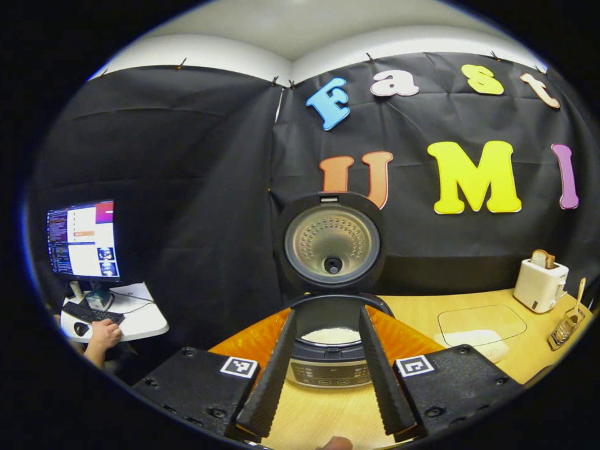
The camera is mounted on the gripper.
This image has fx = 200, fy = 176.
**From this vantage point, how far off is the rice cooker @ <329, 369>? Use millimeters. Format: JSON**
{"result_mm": 199}

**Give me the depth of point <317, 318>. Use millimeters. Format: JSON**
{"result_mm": 371}

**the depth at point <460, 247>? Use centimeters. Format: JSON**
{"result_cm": 50.0}

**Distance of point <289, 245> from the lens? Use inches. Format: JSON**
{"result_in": 16.6}

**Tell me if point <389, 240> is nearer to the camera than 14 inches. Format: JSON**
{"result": false}

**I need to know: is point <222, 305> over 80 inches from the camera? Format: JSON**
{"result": false}

